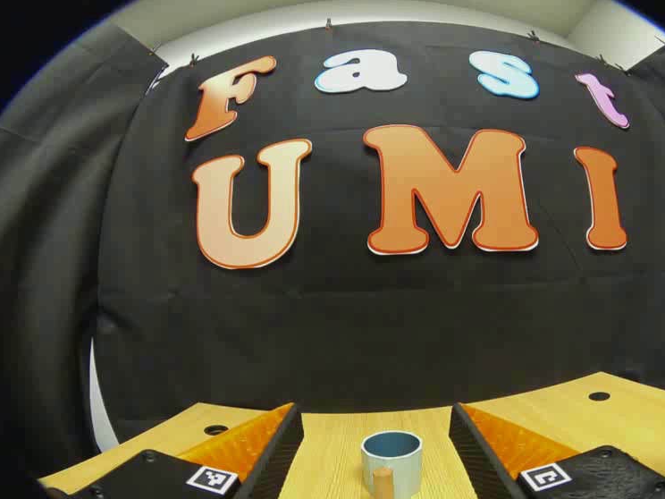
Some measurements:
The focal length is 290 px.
Prompt: Where in the image do you see a pale grey-blue cup, and how far from the camera (in inches)?
Response: [392, 462], 9.2 inches

Prompt: Tell me how far into the scene the point at [207, 216] sits, measured from the camera. (in inches) Answer in a sentence.
Response: From the viewpoint of this photo, the point at [207, 216] is 22.7 inches away.

